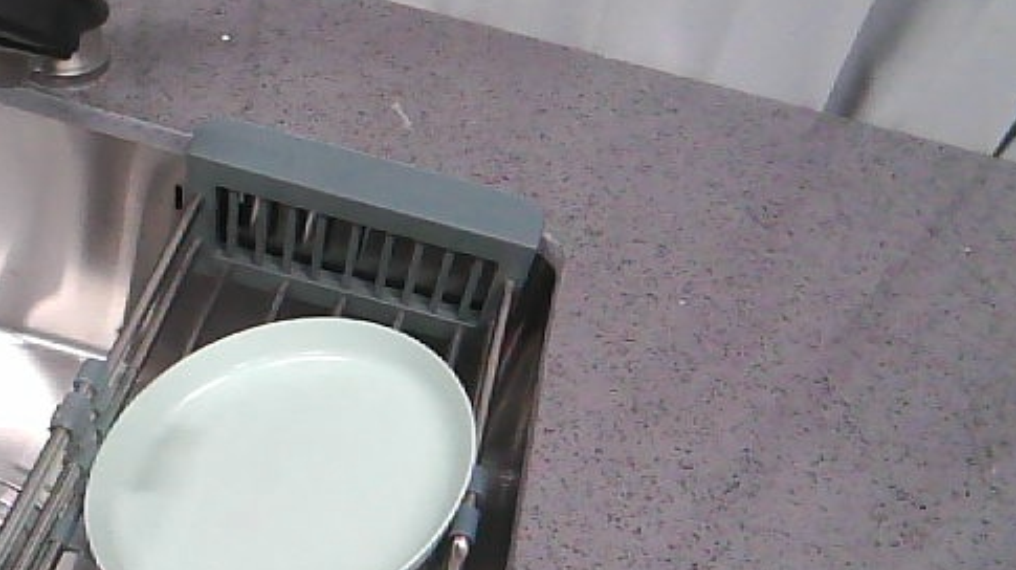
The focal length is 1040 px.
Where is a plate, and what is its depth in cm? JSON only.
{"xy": [296, 464], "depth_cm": 48.9}
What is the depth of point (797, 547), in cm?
44.2
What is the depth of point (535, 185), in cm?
56.9
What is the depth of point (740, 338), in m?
0.52
